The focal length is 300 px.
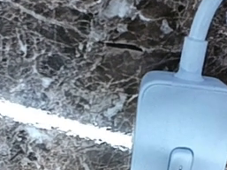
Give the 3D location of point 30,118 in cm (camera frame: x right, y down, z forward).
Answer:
(-4.5, 1.7, 16.0)

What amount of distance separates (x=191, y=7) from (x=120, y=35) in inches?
1.42

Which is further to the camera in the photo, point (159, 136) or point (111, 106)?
point (111, 106)

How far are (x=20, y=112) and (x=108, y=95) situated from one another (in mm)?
49

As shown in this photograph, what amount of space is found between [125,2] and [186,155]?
7.5cm

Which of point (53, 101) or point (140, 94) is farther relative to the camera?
point (53, 101)

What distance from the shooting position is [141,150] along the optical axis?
0.130m

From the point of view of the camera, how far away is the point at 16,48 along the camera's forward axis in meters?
0.149

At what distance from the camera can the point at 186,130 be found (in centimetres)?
12.5

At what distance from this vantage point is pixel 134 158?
0.131 meters

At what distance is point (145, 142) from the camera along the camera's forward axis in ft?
0.422

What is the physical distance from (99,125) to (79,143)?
0.015 metres

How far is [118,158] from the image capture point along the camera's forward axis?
0.531 ft

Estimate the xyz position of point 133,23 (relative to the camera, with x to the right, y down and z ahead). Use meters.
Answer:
(0.009, -0.029, 0.142)

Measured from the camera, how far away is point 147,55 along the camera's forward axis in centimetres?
14.5

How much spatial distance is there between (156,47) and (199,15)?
0.095ft

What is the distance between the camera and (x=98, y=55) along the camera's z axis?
0.147 meters

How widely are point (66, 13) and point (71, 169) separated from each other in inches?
3.37

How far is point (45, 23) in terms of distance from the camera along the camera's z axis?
145 mm

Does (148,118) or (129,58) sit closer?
(148,118)

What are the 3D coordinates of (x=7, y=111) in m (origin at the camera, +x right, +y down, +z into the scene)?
(-0.058, 0.013, 0.159)
